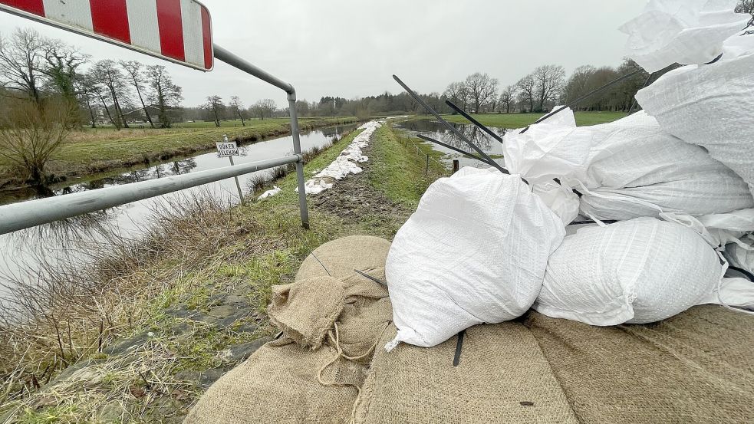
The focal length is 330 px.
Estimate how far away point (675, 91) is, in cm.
68.9
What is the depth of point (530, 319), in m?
0.747
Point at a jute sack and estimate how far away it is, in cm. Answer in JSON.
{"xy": [465, 386], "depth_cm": 58.4}
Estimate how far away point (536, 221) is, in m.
0.738
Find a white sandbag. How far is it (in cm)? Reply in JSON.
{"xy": [629, 273], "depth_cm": 60.9}
